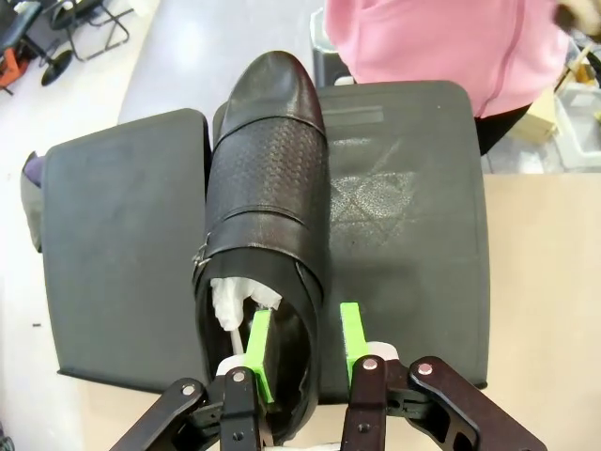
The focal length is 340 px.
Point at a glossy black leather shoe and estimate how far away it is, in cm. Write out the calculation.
Location: (268, 194)
Opposite edges: (206, 240), (328, 252)
Apparent size = √((328 - 206)² + (252 - 240)²) = 123 px
Real size ≈ 7.0 cm
Depth = focal length × real size / apparent size = 340 × 7.0 / 123 = 19.3 cm
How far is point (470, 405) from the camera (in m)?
0.07
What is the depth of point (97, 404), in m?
0.34
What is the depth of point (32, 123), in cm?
187.3
